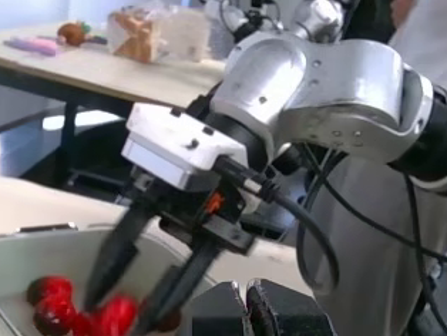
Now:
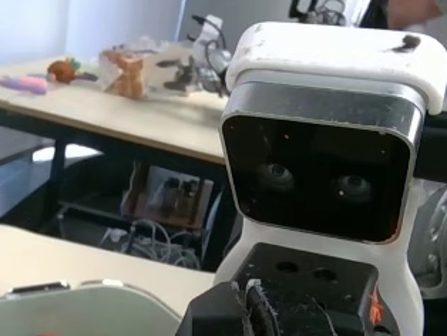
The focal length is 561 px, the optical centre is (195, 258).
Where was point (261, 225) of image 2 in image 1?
moved
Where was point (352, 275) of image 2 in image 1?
moved
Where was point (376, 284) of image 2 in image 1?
moved
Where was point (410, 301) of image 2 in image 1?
moved
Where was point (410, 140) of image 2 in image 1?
moved
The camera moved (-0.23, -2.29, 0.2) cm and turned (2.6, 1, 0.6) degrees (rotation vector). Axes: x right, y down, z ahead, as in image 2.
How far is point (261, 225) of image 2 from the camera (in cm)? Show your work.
In image 1: it moved, so can't triangulate
Depth ≈ 14.8 cm
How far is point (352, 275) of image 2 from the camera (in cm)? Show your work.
In image 1: it moved, so can't triangulate
Depth ≈ 13.8 cm
